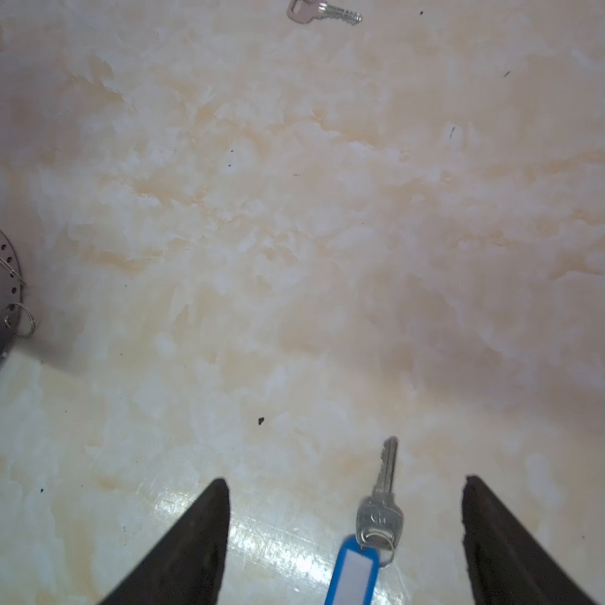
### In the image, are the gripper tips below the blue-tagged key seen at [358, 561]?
No

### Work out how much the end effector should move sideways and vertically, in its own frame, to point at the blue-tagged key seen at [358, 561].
Right 0.9 cm; down 10.5 cm

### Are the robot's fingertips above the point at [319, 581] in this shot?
Yes

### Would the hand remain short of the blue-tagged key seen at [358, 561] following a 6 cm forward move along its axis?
No

